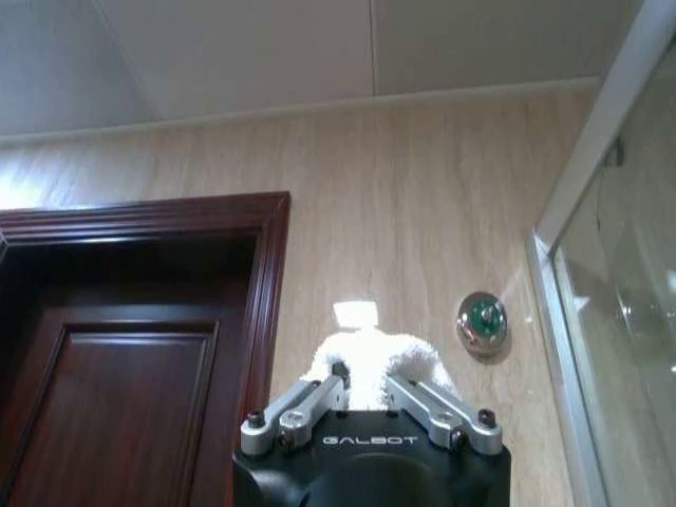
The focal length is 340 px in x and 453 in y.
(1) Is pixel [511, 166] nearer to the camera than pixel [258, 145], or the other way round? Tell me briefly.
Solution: Should be pixel [511, 166].
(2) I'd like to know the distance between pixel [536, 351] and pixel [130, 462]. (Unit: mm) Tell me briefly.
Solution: Just about 862 millimetres.
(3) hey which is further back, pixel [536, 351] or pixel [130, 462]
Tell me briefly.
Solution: Pixel [130, 462], I'd say.
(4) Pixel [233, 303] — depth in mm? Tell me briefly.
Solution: Around 849 millimetres.
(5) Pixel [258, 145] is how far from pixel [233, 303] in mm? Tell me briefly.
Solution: I'd say 320 millimetres.
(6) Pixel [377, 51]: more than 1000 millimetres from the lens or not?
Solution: No.
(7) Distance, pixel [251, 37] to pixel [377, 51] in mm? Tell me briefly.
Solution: Around 299 millimetres.
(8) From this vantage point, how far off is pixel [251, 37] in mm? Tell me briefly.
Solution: Somewhere near 801 millimetres.
